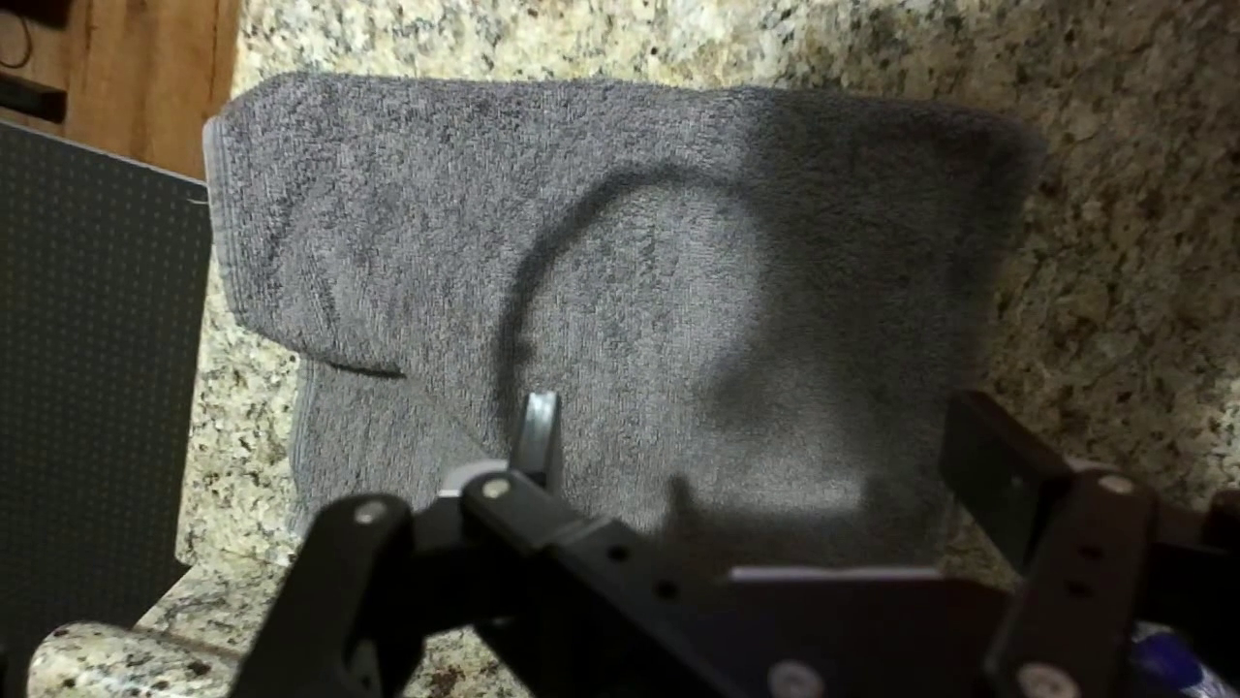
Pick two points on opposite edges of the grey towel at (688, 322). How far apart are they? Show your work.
Real size ≈ 39.2 cm
Opposite edges: (227, 303), (982, 335)
Apparent size = √((982 − 227)² + (335 − 303)²) = 756 px
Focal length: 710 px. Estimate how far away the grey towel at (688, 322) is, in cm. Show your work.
Depth = focal length × real size ÷ apparent size = 710 × 39.2 ÷ 756 = 36.8 cm
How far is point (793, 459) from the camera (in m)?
0.402
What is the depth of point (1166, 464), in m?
0.412
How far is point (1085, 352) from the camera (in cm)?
39.2
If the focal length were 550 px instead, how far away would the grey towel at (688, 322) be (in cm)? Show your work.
Depth = focal length × real size ÷ apparent size = 550 × 39.2 ÷ 756 = 28.5 cm
